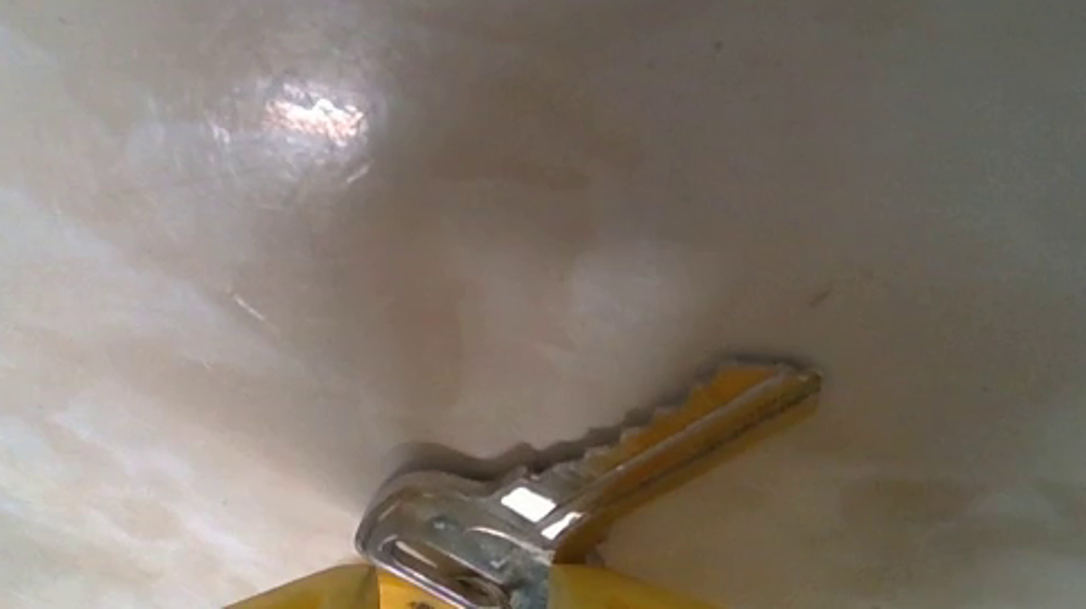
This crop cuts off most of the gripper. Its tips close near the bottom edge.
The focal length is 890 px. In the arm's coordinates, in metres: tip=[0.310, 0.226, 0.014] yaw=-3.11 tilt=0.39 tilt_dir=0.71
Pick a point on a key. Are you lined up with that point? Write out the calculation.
Key: at (639, 455)
Spot straight below the gripper: (472, 584)
Error right in the image: about 0.015 m
Error up in the image: about 0.025 m
Image right, in the arm's axes = (cos(yaw), sin(yaw)) = (cos(-3.11), sin(-3.11)) = (-1.000, -0.032)
Image up, in the arm's axes = (-sin(yaw), cos(yaw)) = (0.032, -1.000)
Move = error right * image right + error up * image up = 0.015 * (-1.000, -0.032) + 0.025 * (0.032, -1.000) = (-0.014, -0.025) m
New position = tip + move = (0.310, 0.226) + (-0.014, -0.025) = (0.296, 0.201) m
Distance to move = sqrt((-0.014)^2 + (-0.025)^2) = 0.029 m
Lined up (within 0.02 m)? 0.029 >= 0.02, so no
